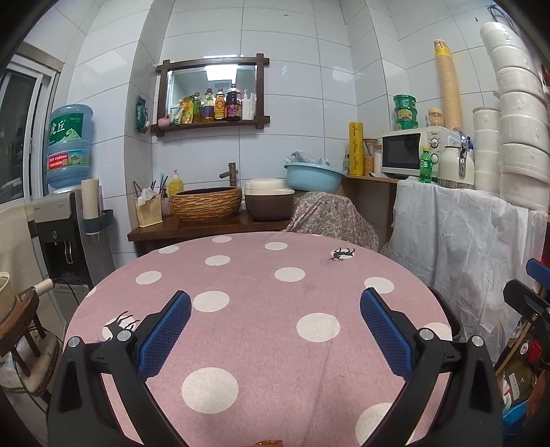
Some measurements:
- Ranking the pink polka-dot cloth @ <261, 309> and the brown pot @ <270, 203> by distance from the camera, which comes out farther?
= brown pot
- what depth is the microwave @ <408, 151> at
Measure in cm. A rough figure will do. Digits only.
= 86
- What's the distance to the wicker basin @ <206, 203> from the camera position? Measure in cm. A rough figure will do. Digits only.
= 91
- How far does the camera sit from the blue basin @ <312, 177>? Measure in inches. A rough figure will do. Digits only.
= 41
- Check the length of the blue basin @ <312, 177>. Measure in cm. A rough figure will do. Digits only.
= 30
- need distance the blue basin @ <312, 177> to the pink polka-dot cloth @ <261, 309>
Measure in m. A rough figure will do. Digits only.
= 0.83
